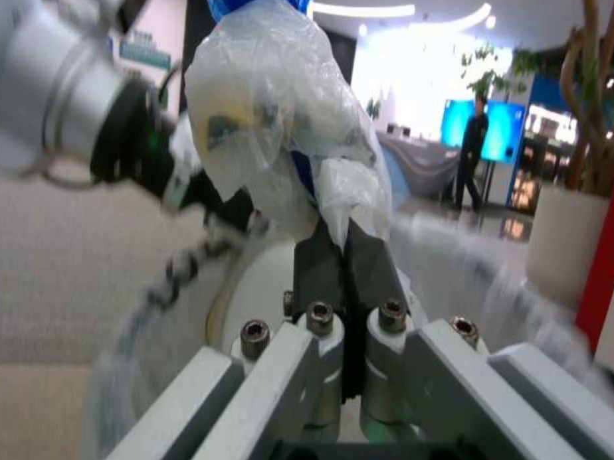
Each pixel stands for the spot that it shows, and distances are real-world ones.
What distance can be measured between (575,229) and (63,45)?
1755 millimetres

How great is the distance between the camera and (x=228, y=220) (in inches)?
8.36

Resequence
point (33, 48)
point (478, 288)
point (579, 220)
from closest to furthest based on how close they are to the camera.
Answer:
1. point (33, 48)
2. point (478, 288)
3. point (579, 220)

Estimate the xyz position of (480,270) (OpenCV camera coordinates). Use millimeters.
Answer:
(119, 21, 220)

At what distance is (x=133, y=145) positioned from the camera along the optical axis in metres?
0.19

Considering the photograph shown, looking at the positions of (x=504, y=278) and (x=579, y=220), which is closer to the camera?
(x=504, y=278)

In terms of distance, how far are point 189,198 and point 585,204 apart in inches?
65.12

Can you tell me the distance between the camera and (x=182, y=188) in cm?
20.6

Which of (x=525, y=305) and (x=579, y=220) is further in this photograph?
(x=579, y=220)

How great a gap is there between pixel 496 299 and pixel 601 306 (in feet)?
4.68

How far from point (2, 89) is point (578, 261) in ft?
5.92

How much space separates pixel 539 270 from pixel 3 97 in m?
1.87

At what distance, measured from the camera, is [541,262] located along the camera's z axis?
1.52m

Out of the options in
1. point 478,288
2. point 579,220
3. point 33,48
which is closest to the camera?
point 33,48

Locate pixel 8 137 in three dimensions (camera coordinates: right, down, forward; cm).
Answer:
(-16.4, -3.8, 17.5)

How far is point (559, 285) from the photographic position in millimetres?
1451

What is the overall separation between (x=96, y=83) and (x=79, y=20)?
2.8 centimetres

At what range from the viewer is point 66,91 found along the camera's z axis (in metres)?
0.17

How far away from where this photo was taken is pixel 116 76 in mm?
185

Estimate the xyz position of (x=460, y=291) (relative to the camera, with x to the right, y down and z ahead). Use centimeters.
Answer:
(10.9, 3.3, 22.9)

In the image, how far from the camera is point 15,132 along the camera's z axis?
6.87 inches

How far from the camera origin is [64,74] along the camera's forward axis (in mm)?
170
